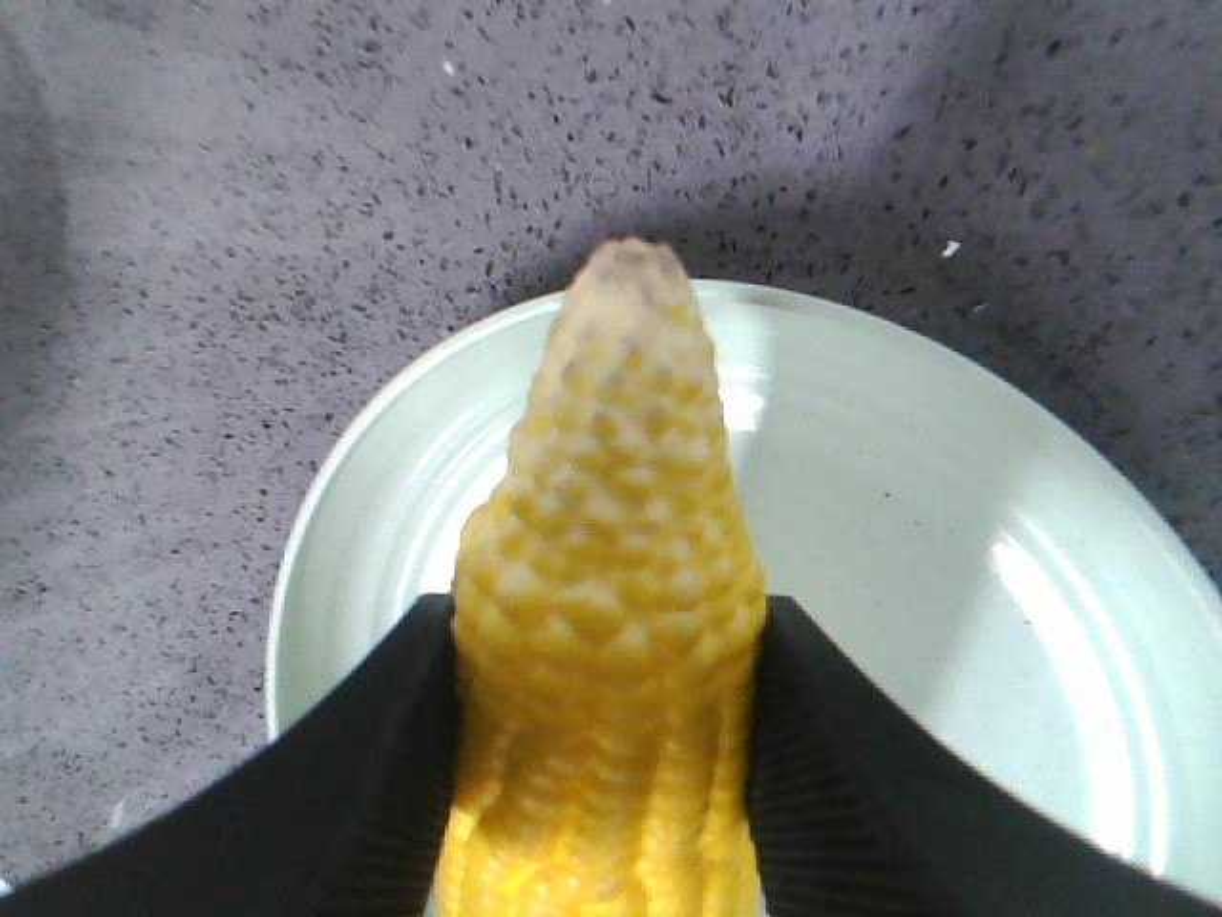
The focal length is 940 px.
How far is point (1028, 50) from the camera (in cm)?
16.0
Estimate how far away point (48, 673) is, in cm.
30.5
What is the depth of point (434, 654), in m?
0.098
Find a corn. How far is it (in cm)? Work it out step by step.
Location: (608, 577)
Opposite edges: (455, 577), (762, 583)
Size in the image = √((762 − 455)² + (583 − 577)²) = 307 px
Actual size ≈ 3.5 cm
Distance = focal length × actual size / size in the image = 940 × 3.5 / 307 = 10.7 cm
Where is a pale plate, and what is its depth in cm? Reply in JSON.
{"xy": [995, 574], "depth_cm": 16.7}
